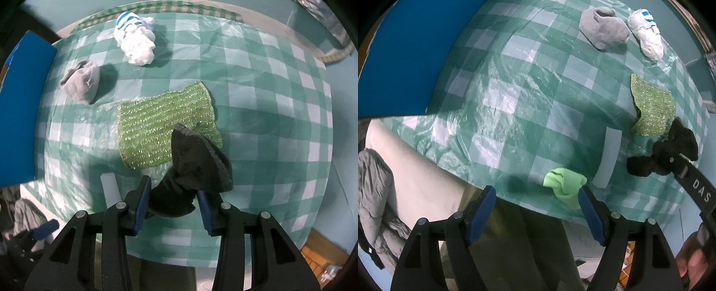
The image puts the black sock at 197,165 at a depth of eight centimetres.
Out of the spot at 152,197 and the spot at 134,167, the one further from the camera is the spot at 134,167.
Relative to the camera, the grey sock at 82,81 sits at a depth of twelve centimetres.
